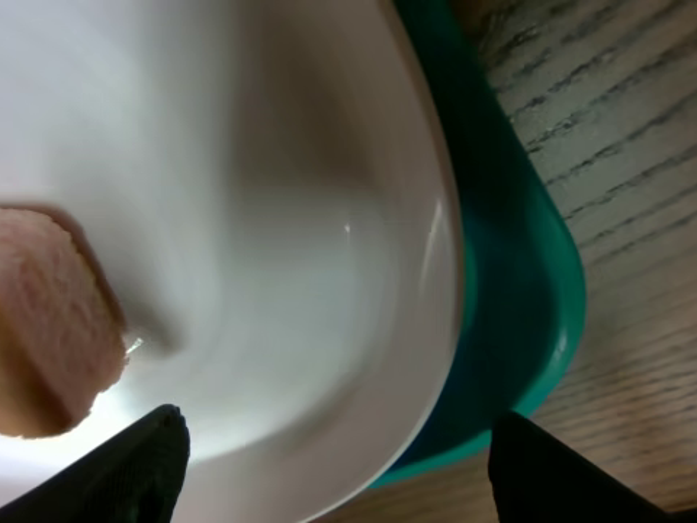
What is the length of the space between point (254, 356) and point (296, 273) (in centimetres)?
2.6

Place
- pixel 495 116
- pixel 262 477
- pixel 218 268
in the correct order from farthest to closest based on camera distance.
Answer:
pixel 262 477, pixel 218 268, pixel 495 116

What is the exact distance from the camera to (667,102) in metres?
0.075

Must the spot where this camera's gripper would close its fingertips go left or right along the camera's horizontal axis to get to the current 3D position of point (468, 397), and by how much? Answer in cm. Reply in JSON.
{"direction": "right", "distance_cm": 2.8}

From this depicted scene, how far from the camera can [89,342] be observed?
86 mm

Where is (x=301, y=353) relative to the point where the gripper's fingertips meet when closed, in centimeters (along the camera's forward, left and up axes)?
(0.7, 0.7, 1.4)

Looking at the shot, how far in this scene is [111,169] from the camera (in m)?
0.078

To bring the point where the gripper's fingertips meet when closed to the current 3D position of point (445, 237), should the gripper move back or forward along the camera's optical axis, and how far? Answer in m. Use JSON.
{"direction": "back", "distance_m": 0.028}

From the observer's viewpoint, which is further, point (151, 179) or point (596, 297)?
point (596, 297)

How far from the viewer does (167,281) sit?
93 mm

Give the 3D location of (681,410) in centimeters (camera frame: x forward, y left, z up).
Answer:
(12.4, -8.7, -3.9)

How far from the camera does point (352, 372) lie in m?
0.101

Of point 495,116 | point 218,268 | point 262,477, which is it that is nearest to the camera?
point 495,116

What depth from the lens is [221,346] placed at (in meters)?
0.103

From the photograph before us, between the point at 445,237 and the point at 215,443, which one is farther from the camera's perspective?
the point at 215,443

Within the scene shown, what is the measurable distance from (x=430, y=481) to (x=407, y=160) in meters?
0.122

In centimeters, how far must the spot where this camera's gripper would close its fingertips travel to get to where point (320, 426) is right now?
2.0

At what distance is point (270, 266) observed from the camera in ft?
0.291

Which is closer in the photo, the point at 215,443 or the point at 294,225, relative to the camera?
the point at 294,225

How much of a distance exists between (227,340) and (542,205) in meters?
0.068

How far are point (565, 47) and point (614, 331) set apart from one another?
6.6cm

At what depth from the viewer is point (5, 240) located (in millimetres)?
73

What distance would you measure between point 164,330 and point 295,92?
0.061m

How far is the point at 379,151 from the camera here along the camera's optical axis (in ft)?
0.225

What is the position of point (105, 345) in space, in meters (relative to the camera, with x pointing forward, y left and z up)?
(0.092, 0.048, -0.016)

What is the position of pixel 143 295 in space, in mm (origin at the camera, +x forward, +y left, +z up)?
(95, 42, -7)

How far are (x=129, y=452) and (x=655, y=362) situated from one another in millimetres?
115
